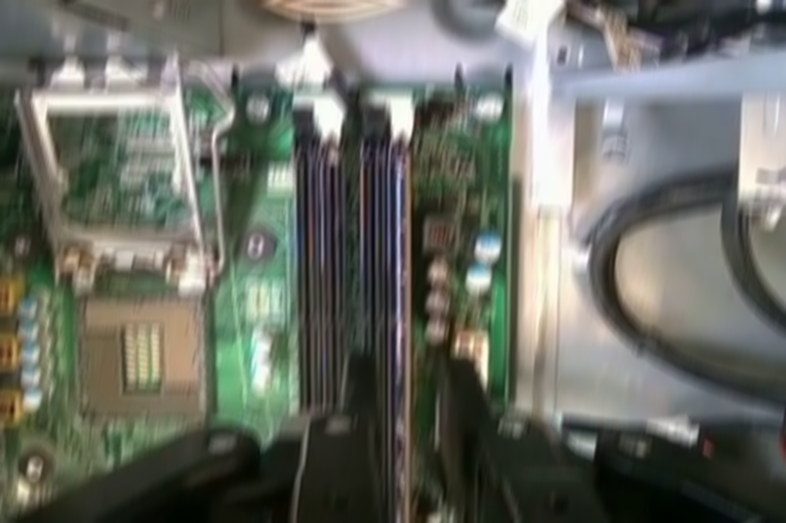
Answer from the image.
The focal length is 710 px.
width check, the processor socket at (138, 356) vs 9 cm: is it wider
no
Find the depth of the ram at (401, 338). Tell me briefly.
Looking through the camera, the ram at (401, 338) is about 21.1 cm away.
